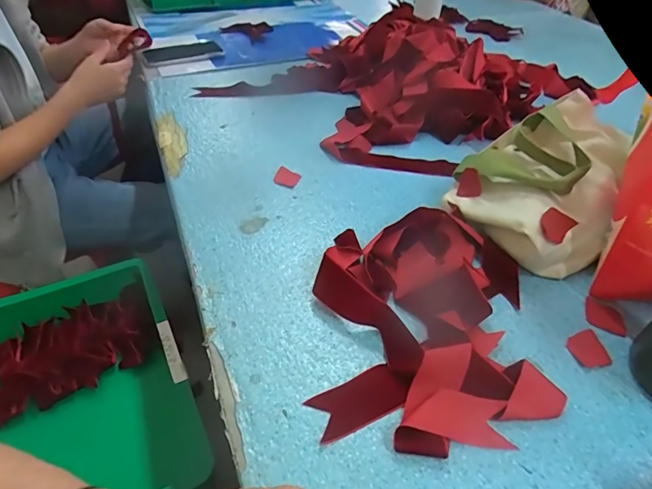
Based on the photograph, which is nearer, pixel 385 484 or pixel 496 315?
pixel 385 484

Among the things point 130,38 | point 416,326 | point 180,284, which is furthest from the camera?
point 180,284

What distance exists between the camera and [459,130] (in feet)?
2.13

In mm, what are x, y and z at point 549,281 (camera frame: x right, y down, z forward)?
(241, 40, 450)

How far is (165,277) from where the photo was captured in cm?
121.5

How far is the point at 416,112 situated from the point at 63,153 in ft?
2.50

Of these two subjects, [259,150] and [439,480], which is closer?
[439,480]

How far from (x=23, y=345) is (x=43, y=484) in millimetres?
476

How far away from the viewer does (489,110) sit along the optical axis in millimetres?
641

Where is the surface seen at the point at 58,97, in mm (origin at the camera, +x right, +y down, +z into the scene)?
(-426, -235, 668)

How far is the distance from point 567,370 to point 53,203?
2.585 ft

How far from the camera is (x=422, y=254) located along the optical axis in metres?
0.45

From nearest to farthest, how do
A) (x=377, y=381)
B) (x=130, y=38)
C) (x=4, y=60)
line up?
(x=377, y=381), (x=4, y=60), (x=130, y=38)

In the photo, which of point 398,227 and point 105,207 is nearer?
point 398,227

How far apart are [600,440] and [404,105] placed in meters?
0.54

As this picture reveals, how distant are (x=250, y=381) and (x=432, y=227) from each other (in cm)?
25.5

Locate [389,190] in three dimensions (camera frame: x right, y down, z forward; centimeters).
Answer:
(8.4, -7.2, 55.6)

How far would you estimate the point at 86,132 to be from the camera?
0.92 meters

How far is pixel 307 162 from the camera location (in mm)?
605

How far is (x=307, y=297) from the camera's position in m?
0.42

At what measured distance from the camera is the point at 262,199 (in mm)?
536

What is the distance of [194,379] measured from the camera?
3.672 ft

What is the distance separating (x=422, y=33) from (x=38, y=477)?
78.3cm
